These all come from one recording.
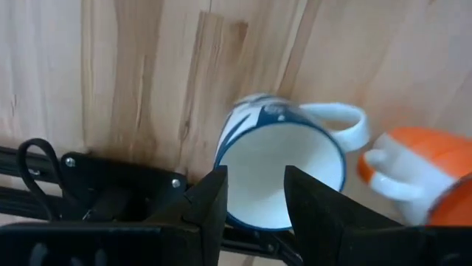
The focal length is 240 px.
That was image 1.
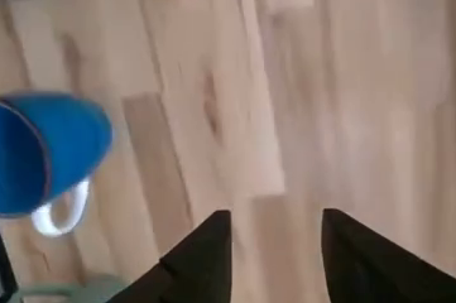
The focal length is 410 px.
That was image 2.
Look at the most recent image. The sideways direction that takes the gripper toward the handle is left.
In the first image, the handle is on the right.
